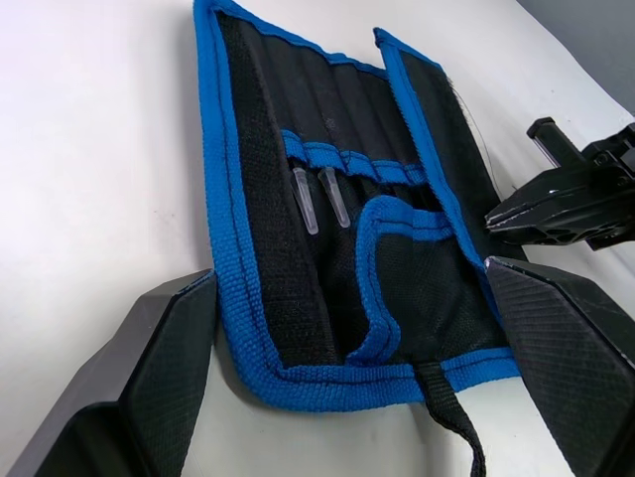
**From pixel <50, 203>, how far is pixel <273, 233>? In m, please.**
about 0.056m

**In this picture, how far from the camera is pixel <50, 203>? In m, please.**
about 0.096m

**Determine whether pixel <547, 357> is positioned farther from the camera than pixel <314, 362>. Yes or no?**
no

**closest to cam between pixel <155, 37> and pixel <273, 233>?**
pixel <273, 233>

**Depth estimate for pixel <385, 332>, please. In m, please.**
about 0.109m

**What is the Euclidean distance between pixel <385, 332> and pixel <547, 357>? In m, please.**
about 0.042m

